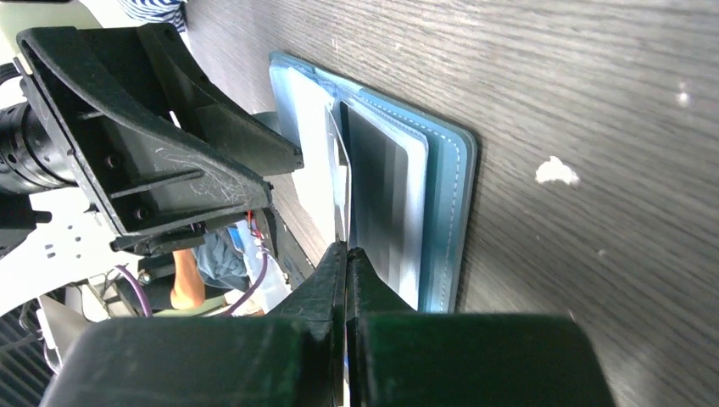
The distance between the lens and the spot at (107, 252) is 15.2 inches.
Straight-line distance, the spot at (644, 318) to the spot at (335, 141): 4.7 inches.
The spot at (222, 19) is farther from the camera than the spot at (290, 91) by 4.7 inches.
